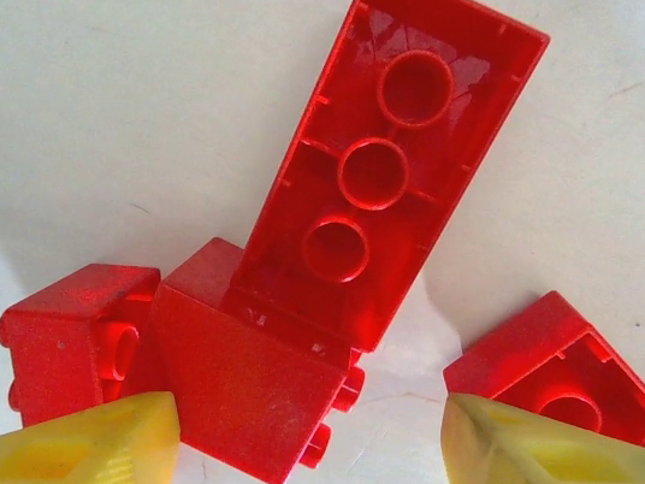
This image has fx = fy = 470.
**Ranking point (219, 217) and the long brick at (403, 163) by distance from the camera, which comes out farther?**
point (219, 217)

**Tell me the distance from the viewpoint to the table at (67, 102). I need it in inches. Just the number.**
4.3

**Is the distance from the camera to point (591, 471) greater than the distance to point (306, 54)? (yes/no)**
No

**Is distance camera to point (382, 214) smaller than 6 in? (yes/no)**
Yes

